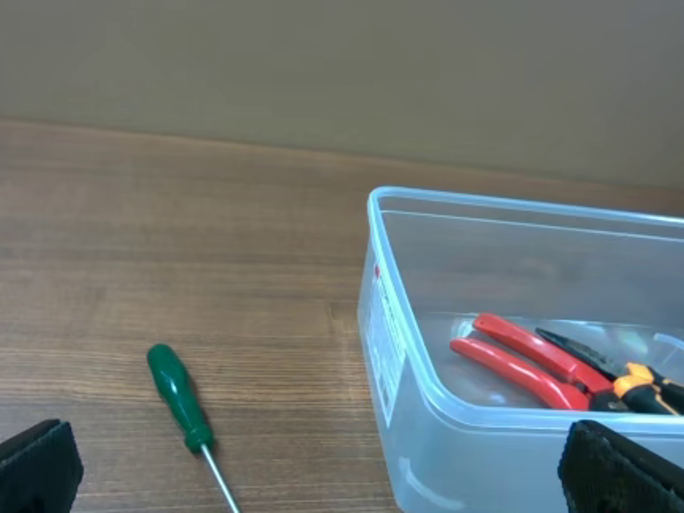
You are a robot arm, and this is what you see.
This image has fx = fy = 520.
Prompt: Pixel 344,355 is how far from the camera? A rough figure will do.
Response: 34 cm

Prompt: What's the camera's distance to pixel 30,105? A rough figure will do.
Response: 54 cm

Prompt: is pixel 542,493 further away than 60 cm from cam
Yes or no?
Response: No

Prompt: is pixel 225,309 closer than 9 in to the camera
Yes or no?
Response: No

